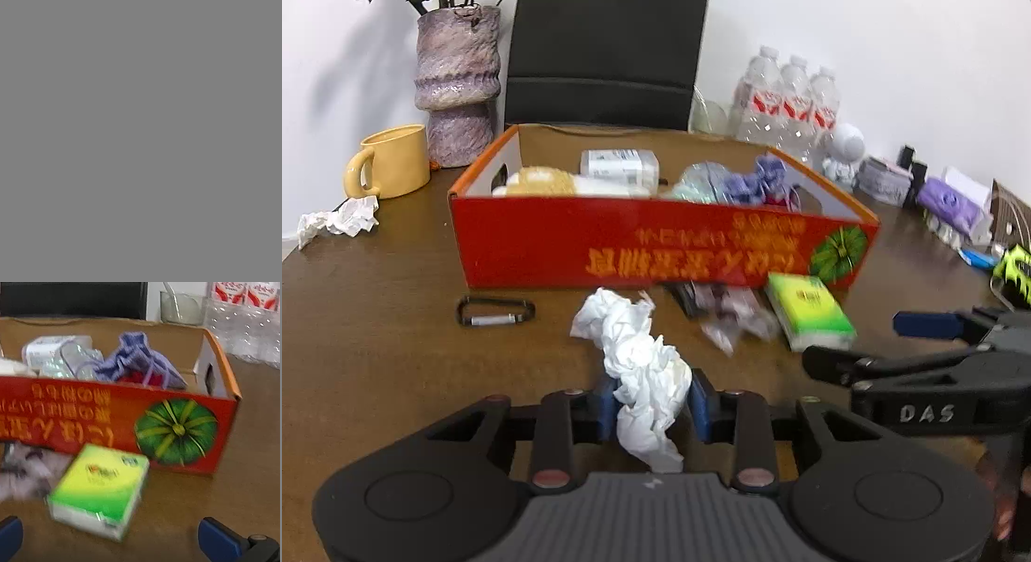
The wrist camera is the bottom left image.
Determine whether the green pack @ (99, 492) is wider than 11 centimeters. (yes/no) No.
